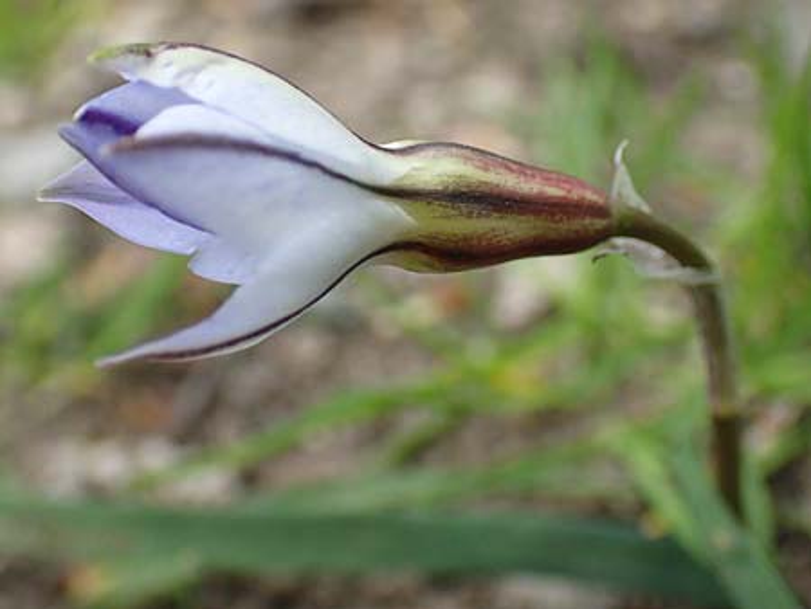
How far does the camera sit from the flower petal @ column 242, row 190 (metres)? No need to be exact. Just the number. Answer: 0.13
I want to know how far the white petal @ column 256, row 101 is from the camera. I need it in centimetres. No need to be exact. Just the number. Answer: 14
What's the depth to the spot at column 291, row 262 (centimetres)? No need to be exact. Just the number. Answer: 14
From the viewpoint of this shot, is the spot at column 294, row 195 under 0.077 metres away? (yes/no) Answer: no
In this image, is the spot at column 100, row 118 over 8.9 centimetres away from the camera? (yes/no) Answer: yes
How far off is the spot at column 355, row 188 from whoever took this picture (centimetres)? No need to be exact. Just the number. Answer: 14
